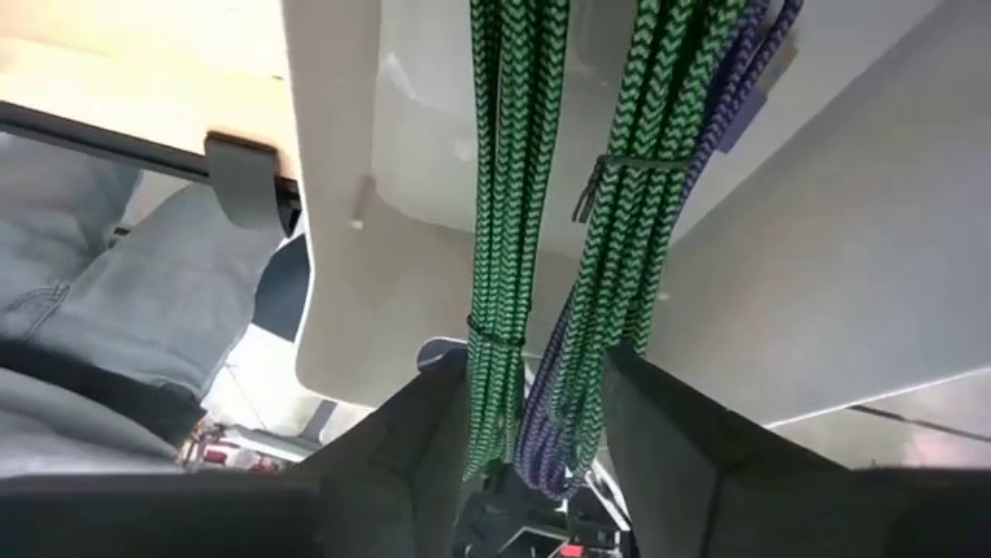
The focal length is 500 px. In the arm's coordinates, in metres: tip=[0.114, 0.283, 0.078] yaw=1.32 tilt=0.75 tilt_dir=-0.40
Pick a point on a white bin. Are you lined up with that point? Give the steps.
White bin: pixel (867, 264)
Where the gripper would land if it went straight down: (568, 91)
Offset right in the picture ≈ 0.072 m
Offset up in the picture ≈ 0.006 m (measured parallel to the ground, though from here the point appears below the landing spot)
Picture right, in the arm's axes = (cos(yaw), sin(yaw)) = (cos(1.32), sin(1.32)) = (0.248, 0.969)
Picture up, in the arm's axes = (-sin(yaw), cos(yaw)) = (-0.969, 0.248)
Move = offset right × picture right + offset up × picture up = 0.072 × (0.248, 0.969) + 0.006 × (-0.969, 0.248) = (0.012, 0.071) m
New position = tip + move = (0.114, 0.283) + (0.012, 0.071) = (0.126, 0.354) m
Distance to move = √(0.012² + 0.071²) = 0.072 m
Lined up (within 0.02 m)? 0.072 ≥ 0.02, so no
